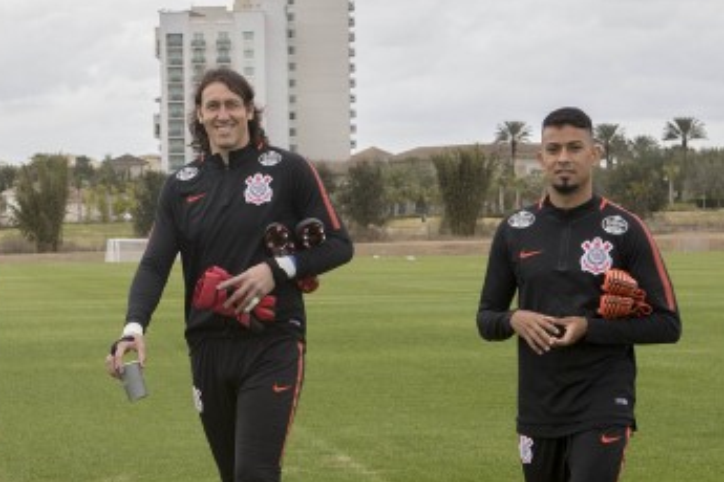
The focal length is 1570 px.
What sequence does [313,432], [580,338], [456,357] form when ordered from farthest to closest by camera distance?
[456,357] > [313,432] > [580,338]

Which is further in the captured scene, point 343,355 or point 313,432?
point 343,355

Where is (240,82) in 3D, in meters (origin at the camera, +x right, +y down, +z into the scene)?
(-0.53, -0.69, 6.81)

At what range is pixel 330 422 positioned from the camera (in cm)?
1484

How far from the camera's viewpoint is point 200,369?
264 inches

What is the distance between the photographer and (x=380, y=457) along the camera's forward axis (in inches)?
490

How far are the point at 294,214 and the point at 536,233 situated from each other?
114 cm

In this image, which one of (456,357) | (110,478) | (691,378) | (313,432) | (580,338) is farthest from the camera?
(456,357)

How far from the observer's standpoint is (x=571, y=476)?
5.98 m

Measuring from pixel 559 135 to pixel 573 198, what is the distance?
10.0 inches

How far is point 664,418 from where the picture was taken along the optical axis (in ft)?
48.0

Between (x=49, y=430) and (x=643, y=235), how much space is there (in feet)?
30.8

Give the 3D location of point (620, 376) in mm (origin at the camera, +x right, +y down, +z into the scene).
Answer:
(1001, 527, 6129)

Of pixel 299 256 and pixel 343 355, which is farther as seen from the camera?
pixel 343 355

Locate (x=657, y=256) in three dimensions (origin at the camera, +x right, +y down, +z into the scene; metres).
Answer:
(1.14, 0.06, 6.10)

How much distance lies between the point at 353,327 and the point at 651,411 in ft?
41.0

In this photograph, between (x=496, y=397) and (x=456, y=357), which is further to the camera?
(x=456, y=357)

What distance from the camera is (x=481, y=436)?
13.5m

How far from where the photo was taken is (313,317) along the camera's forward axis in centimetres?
3027

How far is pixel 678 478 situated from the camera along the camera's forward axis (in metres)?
11.2

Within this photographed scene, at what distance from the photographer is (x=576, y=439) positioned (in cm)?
602

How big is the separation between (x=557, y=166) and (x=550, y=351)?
0.72 metres

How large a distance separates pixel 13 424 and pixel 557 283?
9.79 metres
